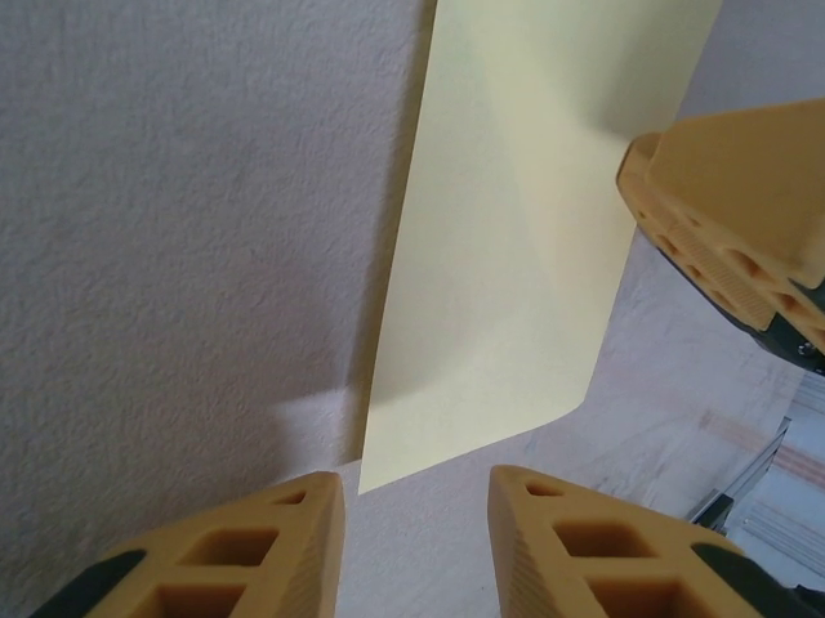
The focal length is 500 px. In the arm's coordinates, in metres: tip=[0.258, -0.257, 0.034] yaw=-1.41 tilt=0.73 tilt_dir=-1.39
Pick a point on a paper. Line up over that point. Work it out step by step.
Paper: pixel (543, 86)
Where the gripper would land: (351, 438)
Offset right in the image ≈ 0.051 m
Offset up in the image ≈ 0.068 m
Image right, in the arm's axes = (cos(yaw), sin(yaw)) = (cos(-1.41), sin(-1.41)) = (0.160, -0.987)
Image up, in the arm's axes = (-sin(yaw), cos(yaw)) = (0.987, 0.160)
Move = offset right * image right + offset up * image up = 0.051 * (0.160, -0.987) + 0.068 * (0.987, 0.160) = (0.075, -0.039) m
Target = tip + move = (0.258, -0.257) + (0.075, -0.039) = (0.333, -0.296) m
Distance to move = sqrt(0.075^2 + (-0.039)^2) = 0.085 m
Already lined up (within 0.02 m)? 0.085 >= 0.02, so no
